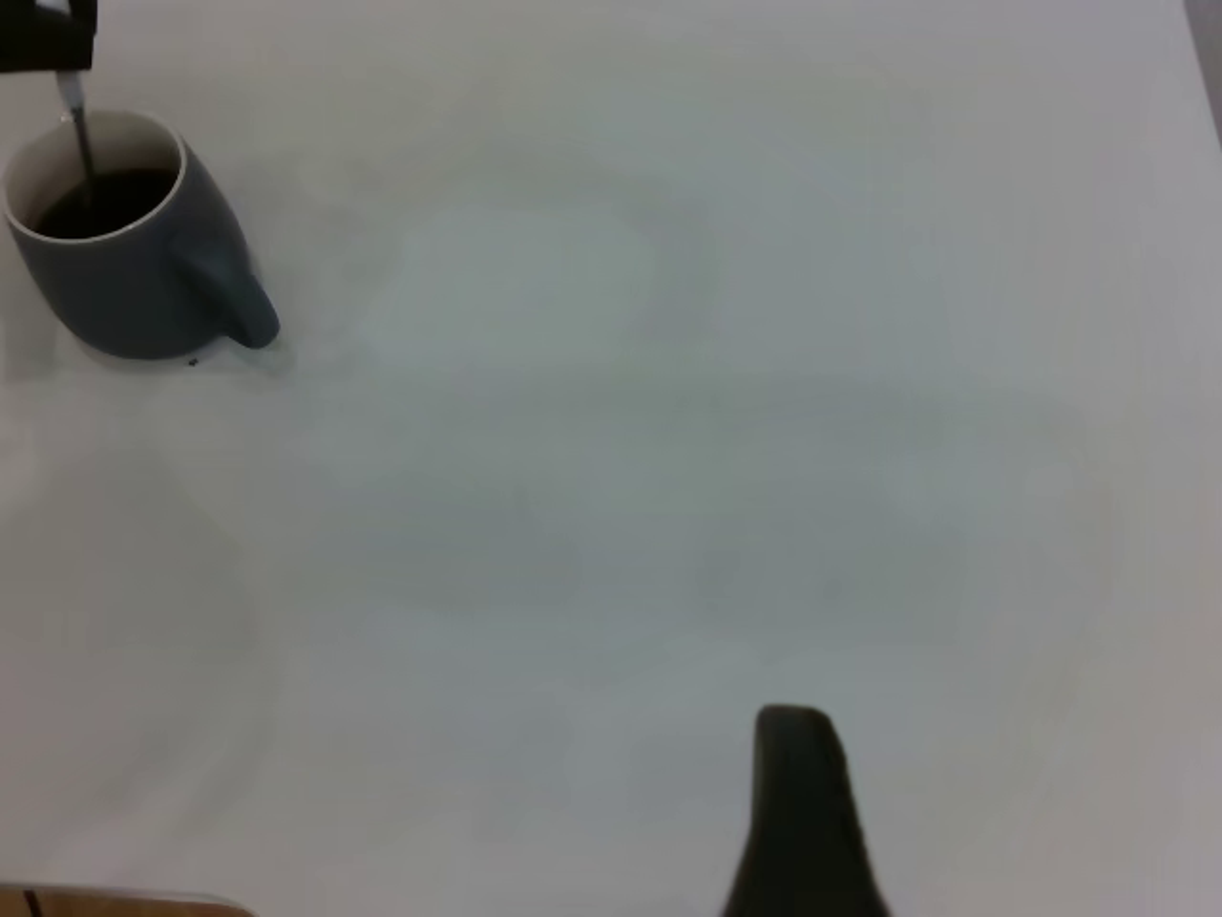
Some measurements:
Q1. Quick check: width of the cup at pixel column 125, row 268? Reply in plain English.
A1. Approximately 9.5cm.

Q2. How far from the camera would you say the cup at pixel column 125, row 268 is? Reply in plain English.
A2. Roughly 52.3cm.

